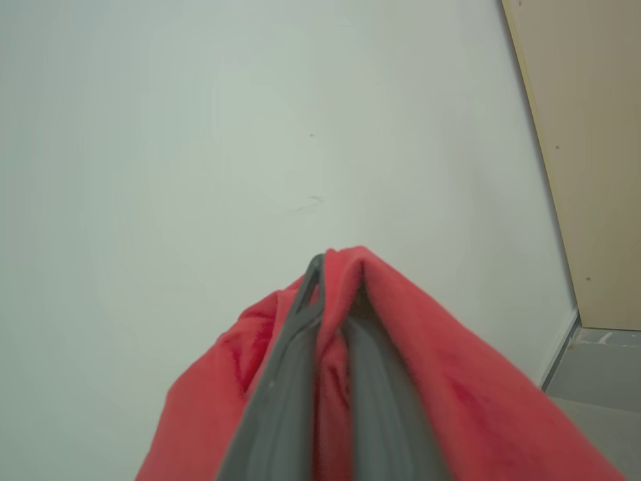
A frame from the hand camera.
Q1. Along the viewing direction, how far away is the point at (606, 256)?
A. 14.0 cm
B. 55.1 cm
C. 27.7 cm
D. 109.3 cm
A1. D. 109.3 cm

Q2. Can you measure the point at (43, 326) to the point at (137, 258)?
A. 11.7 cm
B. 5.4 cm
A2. A. 11.7 cm

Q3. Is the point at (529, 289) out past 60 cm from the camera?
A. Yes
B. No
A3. A. Yes

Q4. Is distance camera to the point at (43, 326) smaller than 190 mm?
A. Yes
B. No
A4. B. No

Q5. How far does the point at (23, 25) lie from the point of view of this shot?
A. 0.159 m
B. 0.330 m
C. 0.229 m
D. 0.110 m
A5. B. 0.330 m

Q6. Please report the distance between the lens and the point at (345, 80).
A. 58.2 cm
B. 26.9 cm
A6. A. 58.2 cm

